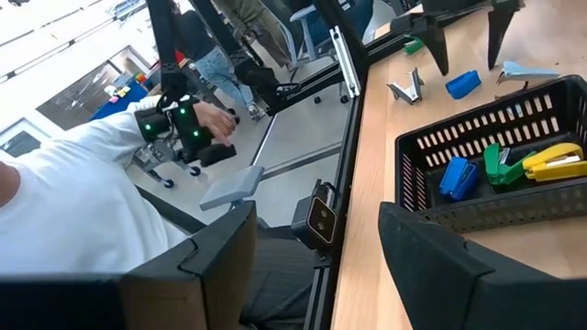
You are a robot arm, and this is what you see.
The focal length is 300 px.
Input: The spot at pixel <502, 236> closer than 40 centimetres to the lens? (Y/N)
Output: Y.
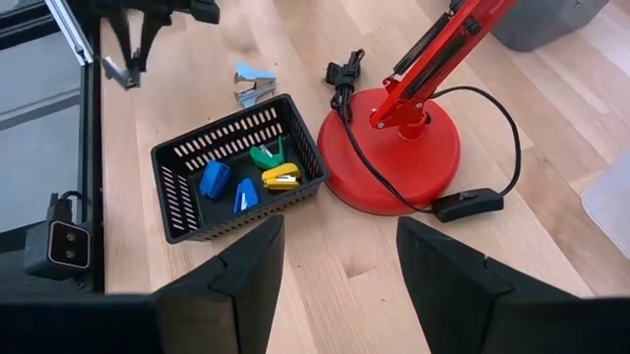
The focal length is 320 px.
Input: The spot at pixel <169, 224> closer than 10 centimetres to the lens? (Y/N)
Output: N.
